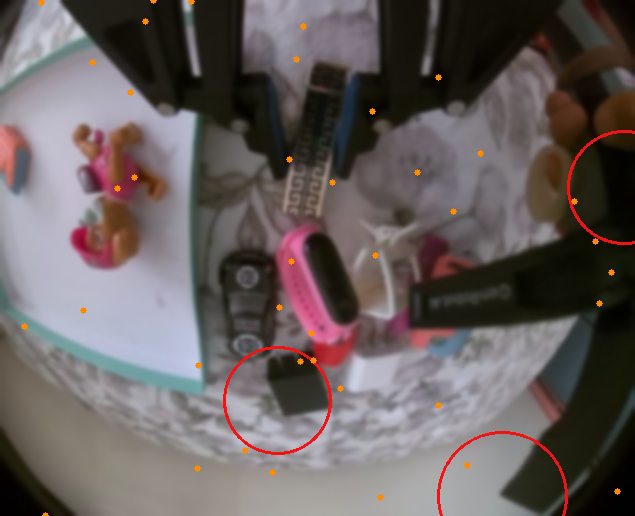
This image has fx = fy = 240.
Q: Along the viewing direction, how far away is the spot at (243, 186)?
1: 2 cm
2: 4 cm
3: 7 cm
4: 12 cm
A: 4
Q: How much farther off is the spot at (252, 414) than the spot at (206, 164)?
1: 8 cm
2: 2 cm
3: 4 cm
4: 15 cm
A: 1
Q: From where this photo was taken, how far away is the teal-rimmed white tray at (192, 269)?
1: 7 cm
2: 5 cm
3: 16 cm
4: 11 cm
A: 4
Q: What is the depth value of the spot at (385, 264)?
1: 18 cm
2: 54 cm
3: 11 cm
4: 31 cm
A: 3
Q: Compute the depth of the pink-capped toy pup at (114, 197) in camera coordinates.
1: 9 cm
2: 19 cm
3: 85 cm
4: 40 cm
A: 1
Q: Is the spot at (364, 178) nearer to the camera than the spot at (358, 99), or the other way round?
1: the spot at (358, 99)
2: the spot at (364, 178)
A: 1
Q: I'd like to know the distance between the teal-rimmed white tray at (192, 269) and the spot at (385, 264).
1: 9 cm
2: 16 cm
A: 1
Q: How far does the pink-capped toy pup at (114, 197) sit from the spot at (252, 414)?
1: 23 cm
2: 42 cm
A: 1
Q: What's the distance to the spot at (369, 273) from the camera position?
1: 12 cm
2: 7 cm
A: 1
